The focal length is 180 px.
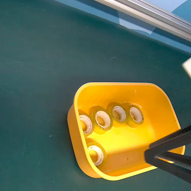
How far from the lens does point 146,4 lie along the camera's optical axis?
1.630ft

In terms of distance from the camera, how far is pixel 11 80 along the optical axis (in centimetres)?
30.9

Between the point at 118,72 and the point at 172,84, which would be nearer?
the point at 118,72

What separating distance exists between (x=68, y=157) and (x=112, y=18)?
388mm

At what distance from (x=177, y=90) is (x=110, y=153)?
12.85 inches

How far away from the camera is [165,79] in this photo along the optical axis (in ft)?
1.814

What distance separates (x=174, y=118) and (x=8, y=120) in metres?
0.332

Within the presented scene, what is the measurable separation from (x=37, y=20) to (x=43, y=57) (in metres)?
0.090

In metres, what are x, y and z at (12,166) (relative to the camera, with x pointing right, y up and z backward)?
(-0.129, -0.104, -0.248)

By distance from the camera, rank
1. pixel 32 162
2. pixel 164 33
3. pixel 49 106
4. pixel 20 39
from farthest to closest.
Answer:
pixel 164 33, pixel 20 39, pixel 49 106, pixel 32 162

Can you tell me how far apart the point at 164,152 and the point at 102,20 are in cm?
39.9

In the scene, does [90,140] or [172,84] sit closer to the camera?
[90,140]

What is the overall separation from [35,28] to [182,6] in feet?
1.350

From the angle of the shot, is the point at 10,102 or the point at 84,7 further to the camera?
the point at 84,7

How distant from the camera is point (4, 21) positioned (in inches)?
14.05

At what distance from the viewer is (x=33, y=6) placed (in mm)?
412

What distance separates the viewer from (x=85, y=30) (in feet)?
1.534

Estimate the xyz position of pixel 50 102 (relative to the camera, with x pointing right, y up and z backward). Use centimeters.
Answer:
(-8.7, -1.5, -33.0)

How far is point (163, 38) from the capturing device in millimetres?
621

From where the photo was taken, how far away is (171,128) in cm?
39.9

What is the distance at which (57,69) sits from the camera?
0.372 metres

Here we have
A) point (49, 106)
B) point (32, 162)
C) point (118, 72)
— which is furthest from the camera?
point (118, 72)

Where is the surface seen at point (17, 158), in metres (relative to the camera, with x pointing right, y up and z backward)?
(-0.125, -0.095, -0.257)
